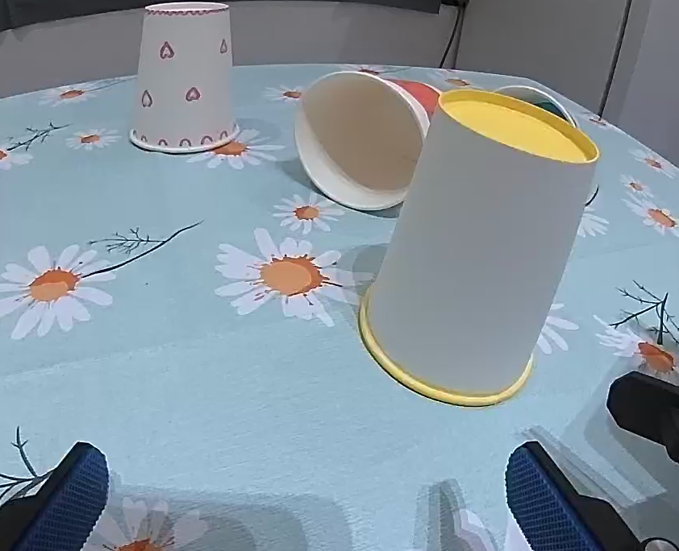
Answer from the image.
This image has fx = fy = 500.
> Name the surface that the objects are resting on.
a table with a light blue daisy-patterned cloth
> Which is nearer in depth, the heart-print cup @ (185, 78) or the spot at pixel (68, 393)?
The spot at pixel (68, 393).
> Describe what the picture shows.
Several paper cups, some upside down and one lying on its side, are on a light blue floral tablecloth in front of a gripper with blue pads.
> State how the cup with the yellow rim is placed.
upside down
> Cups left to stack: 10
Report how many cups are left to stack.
10 cups
